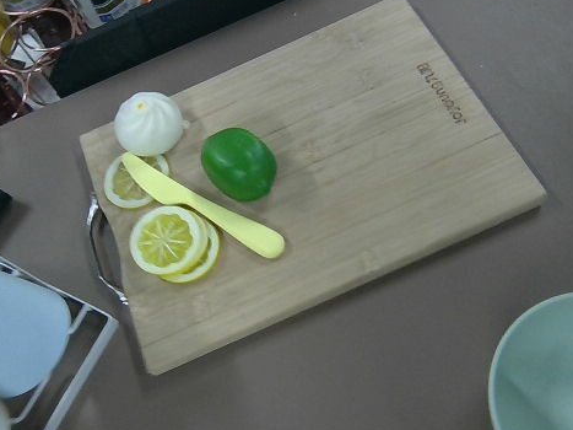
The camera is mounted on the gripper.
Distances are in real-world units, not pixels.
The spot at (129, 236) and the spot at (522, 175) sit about 31.5cm from each other.
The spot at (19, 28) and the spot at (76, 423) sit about 43.2cm from each other.
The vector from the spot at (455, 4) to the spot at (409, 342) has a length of 32.1cm.
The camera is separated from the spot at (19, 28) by 61.9cm.
